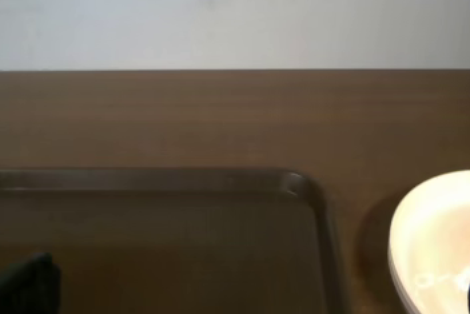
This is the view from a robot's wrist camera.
right of the claw: the dark tray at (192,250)? (Y/N)
Answer: N
How far does the hand have to reach forward to get level with the dark tray? Round it.
Answer: around 18 centimeters
